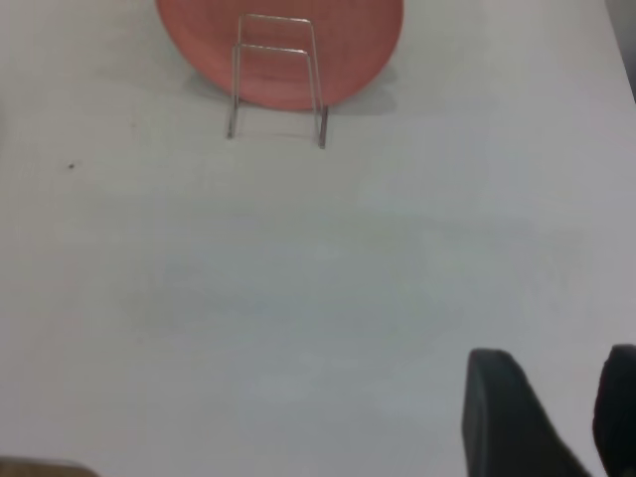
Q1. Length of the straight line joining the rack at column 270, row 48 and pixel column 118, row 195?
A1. 0.190 meters.

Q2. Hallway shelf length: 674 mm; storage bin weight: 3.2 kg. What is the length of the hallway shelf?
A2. 674 mm

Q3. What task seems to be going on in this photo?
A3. Unclear; perhaps handling a dish and its stand

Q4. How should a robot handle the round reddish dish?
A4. Grip it gently by the rim

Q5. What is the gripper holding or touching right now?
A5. Nothing, as far as can be seen

